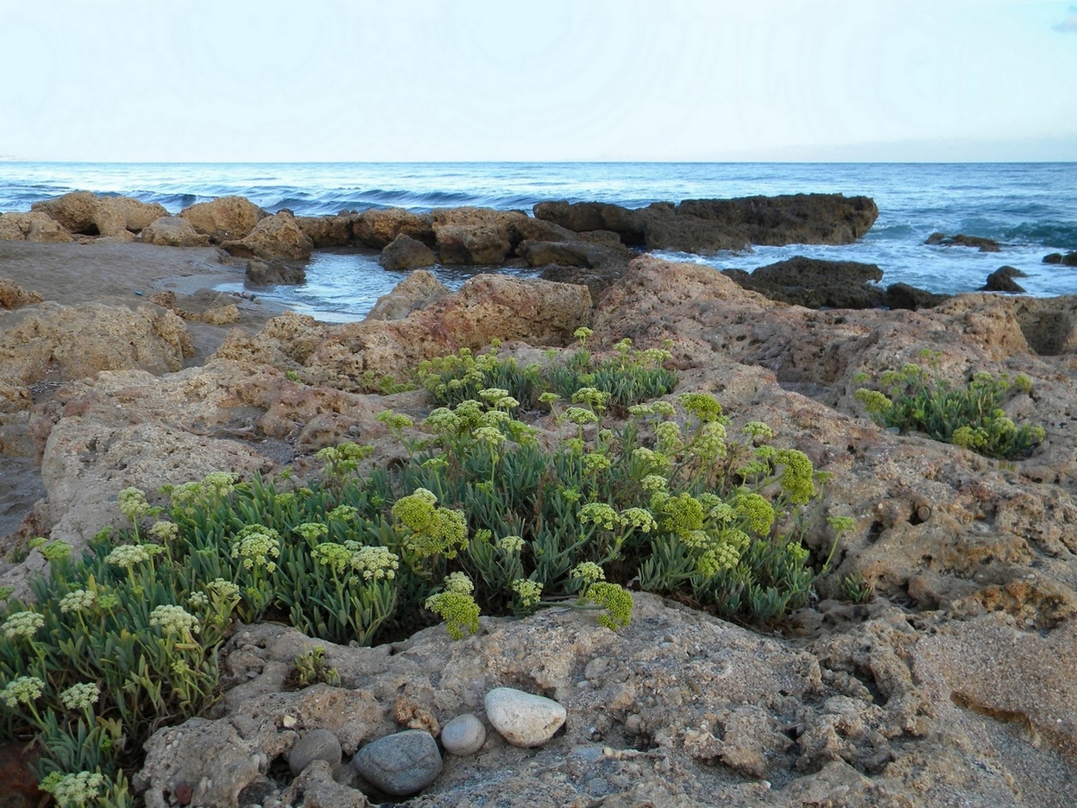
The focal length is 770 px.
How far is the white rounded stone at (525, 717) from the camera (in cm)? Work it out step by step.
Edges: (484, 700), (565, 721)
Actual span ~ 27.3 cm
Span in the image = sqrt((565 - 484)**2 + (721 - 700)**2) = 84 px
Distance from the camera = focal length * actual span / span in the image = 770 * 27.3 / 84 = 250.2 cm
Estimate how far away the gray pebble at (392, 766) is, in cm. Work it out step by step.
Edges: (359, 774), (436, 743)
Actual span ~ 25.4 cm
Span in the image = sqrt((436 - 359)**2 + (774 - 743)**2) = 83 px
Distance from the camera = focal length * actual span / span in the image = 770 * 25.4 / 83 = 235.6 cm
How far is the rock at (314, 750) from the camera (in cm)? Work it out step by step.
Edges: (288, 755), (341, 755)
Actual span ~ 16.7 cm
Span in the image = 341 - 288 = 53 px
Distance from the camera = focal length * actual span / span in the image = 770 * 16.7 / 53 = 242.6 cm
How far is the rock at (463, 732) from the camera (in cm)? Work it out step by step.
Edges: (440, 734), (486, 734)
Actual span ~ 14.7 cm
Span in the image = 486 - 440 = 46 px
Distance from the camera = focal length * actual span / span in the image = 770 * 14.7 / 46 = 246.1 cm
